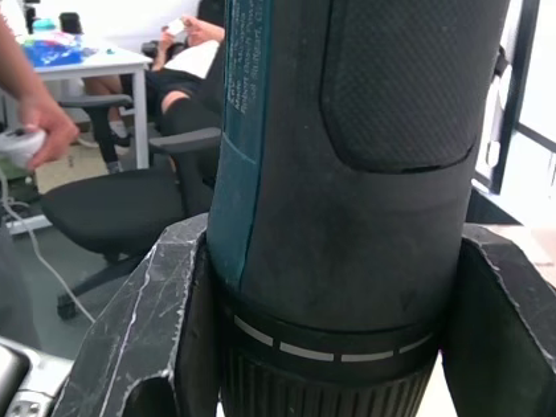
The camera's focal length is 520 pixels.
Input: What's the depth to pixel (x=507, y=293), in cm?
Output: 6.8
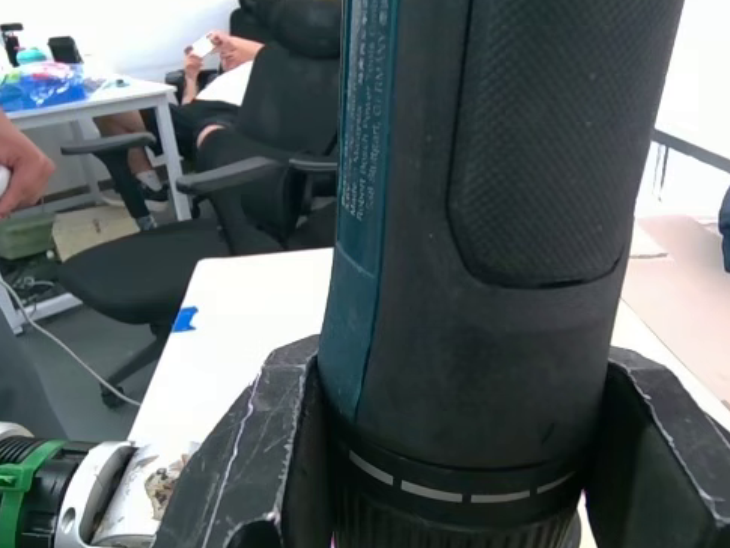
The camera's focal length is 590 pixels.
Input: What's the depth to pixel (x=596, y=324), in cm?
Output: 6.7
